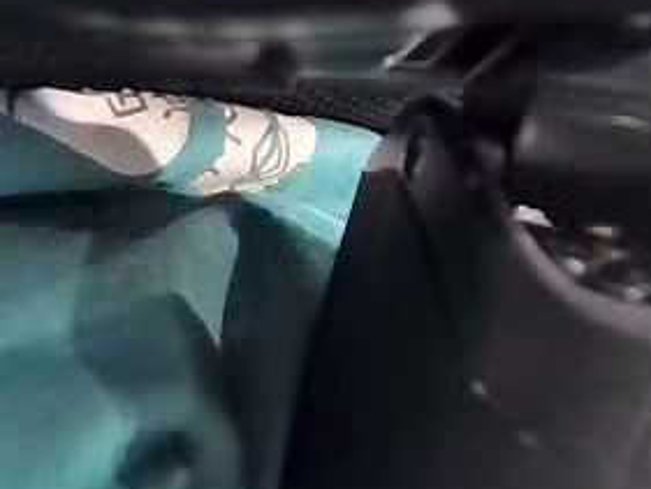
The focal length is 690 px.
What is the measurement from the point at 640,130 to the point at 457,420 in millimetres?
27

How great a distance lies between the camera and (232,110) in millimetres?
79

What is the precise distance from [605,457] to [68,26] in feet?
0.173

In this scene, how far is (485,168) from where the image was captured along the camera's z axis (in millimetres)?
56

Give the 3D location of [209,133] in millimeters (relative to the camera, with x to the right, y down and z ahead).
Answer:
(-14, -13, 80)

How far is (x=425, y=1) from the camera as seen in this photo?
0.057 metres

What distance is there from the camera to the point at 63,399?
63mm

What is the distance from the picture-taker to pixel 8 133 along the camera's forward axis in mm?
69

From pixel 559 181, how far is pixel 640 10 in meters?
0.014

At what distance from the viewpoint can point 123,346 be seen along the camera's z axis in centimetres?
6.7

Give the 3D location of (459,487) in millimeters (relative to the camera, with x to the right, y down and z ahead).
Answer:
(10, 19, 54)

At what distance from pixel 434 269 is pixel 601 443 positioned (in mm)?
17

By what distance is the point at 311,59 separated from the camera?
0.062m

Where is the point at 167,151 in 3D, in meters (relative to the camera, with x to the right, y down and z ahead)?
(-0.018, -0.011, 0.078)

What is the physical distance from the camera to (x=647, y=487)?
0.053 m

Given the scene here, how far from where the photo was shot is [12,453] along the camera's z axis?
0.060m

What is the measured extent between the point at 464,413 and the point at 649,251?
0.80 inches

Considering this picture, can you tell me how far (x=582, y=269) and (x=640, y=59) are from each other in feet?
0.056
